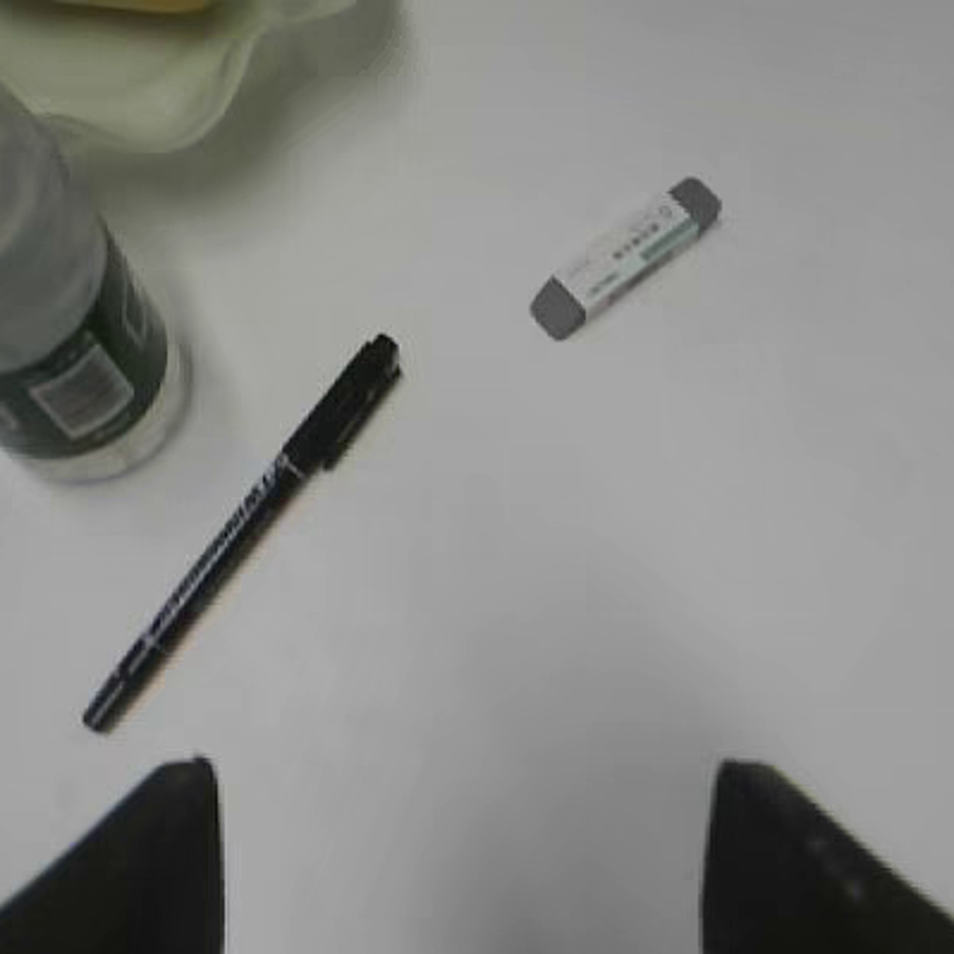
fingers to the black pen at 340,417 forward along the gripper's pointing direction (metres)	0.238
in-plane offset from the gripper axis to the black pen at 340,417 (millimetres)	32 to the left; 22 down
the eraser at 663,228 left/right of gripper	right
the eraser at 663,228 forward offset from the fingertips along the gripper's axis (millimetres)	269
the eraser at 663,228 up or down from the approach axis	up
